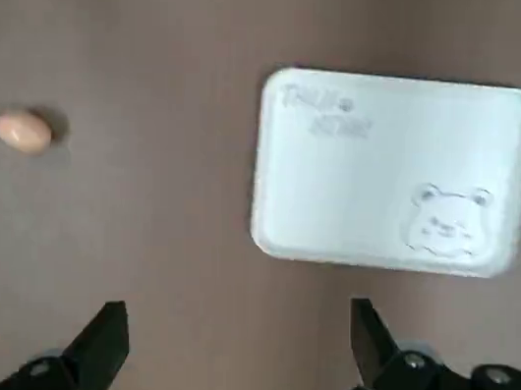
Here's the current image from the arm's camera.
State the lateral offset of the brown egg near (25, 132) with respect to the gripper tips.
left: 0.262 m

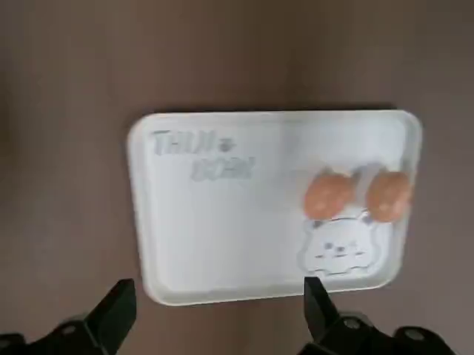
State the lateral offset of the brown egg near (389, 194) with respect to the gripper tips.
right: 0.172 m

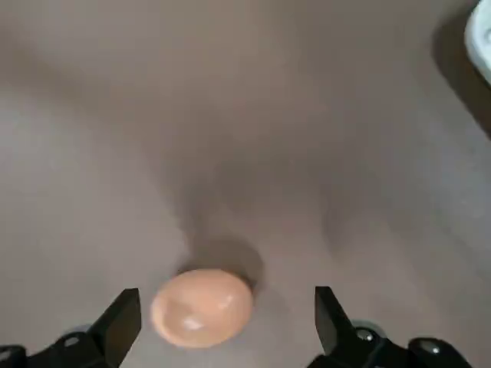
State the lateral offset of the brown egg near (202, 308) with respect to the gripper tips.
left: 0.016 m

